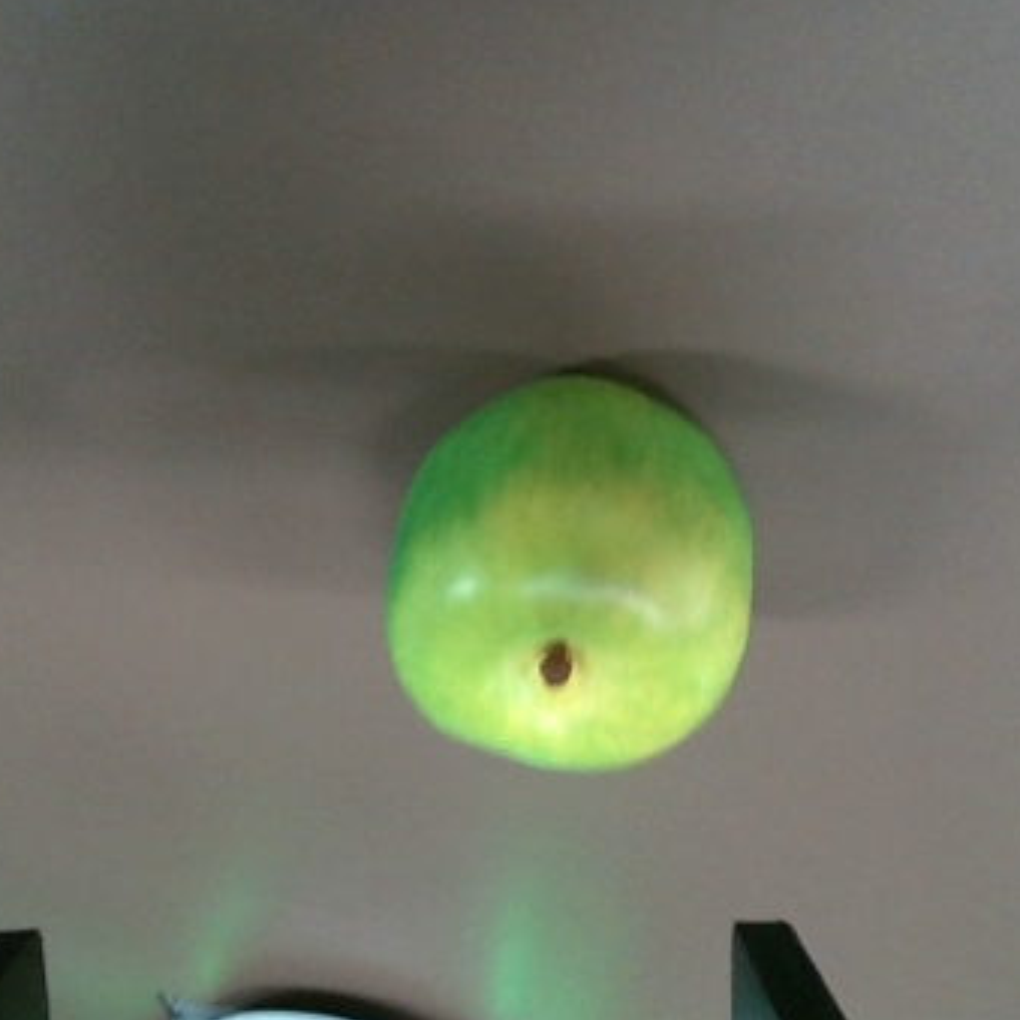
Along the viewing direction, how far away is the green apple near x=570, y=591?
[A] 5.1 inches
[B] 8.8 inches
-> [B]
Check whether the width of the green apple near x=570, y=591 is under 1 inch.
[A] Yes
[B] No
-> [B]
